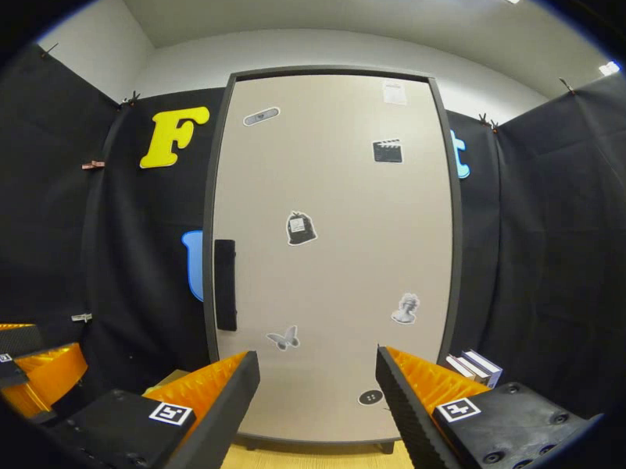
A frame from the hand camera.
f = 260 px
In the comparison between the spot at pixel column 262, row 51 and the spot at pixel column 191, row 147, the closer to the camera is the spot at pixel column 191, row 147.
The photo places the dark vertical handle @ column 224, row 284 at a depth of 0.318 meters.
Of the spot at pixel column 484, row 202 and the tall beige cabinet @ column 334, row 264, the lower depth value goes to the tall beige cabinet @ column 334, row 264.
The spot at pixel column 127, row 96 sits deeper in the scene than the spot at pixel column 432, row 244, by 0.436 meters.
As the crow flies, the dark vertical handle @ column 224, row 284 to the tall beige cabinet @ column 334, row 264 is 0.150 meters.
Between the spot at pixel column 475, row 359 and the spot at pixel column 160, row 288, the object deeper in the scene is the spot at pixel column 160, row 288.
